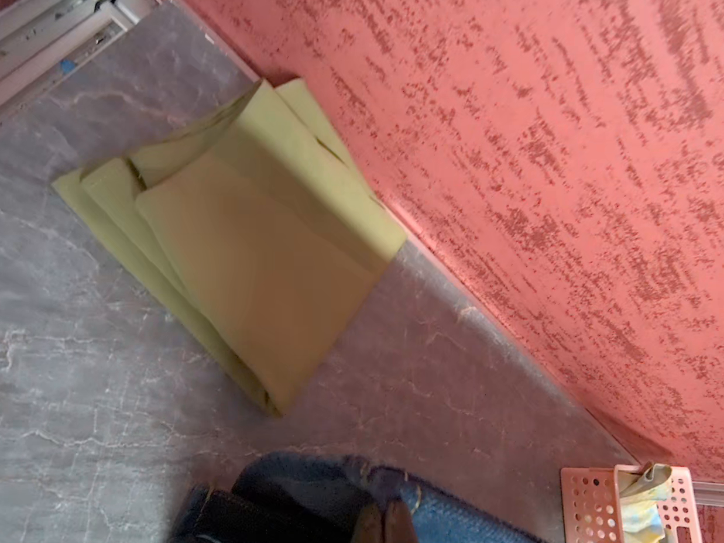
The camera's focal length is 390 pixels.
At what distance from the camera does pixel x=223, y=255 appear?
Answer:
Close to 11.5 inches.
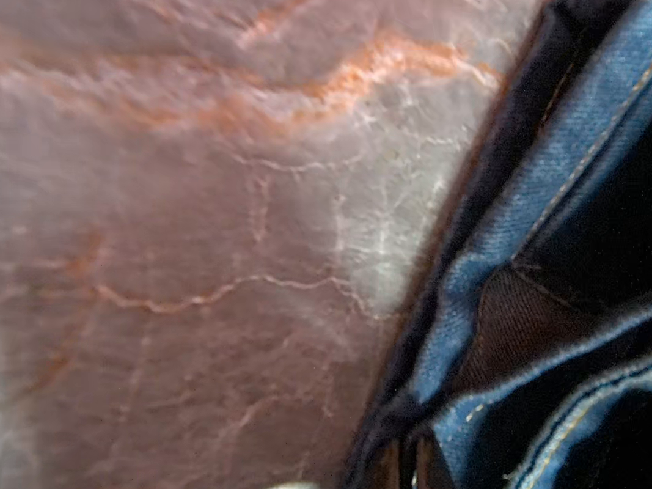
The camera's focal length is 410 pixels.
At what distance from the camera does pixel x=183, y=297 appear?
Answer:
Close to 2.9 inches.
